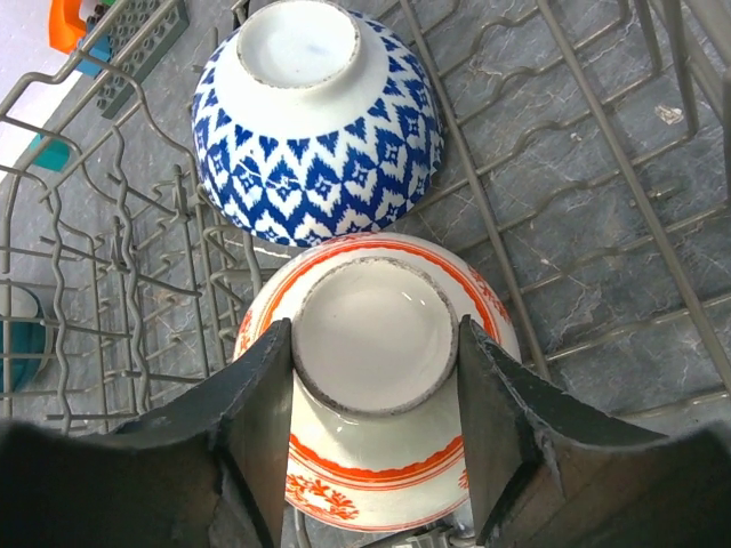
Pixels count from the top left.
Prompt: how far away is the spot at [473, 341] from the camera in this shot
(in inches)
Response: 4.8 inches

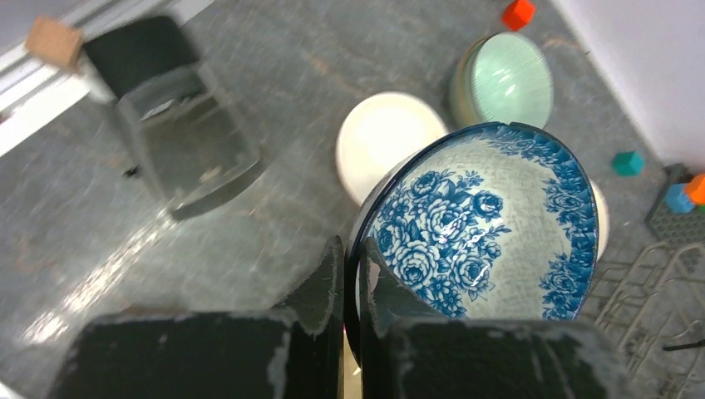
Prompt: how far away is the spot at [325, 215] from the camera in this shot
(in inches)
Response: 14.3 inches

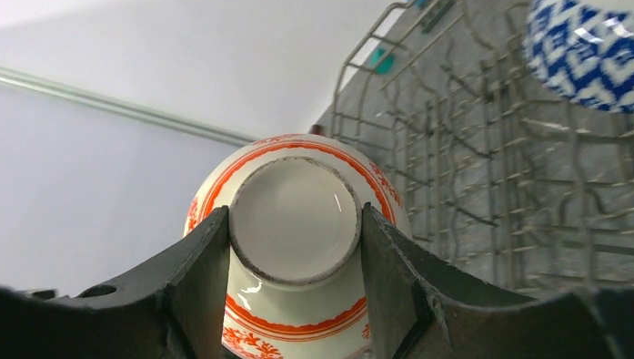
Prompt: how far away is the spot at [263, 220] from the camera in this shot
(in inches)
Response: 5.5 inches

